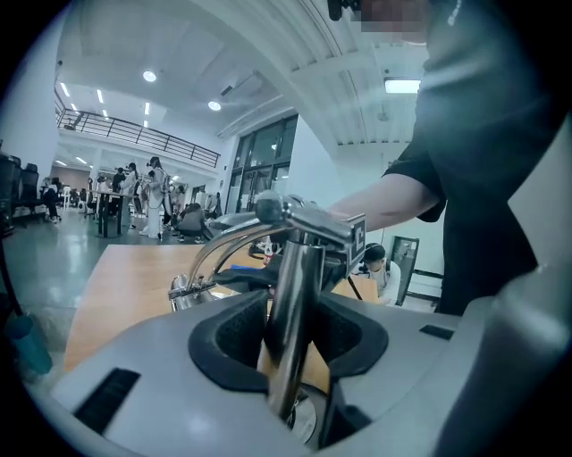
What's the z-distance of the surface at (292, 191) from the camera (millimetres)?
3452mm
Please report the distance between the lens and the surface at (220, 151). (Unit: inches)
223.9in
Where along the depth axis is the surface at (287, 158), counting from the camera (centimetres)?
399.9cm
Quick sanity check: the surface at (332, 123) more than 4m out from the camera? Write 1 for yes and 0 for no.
0
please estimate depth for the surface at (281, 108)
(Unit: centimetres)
379.2cm
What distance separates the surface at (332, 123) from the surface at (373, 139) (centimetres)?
92.1cm
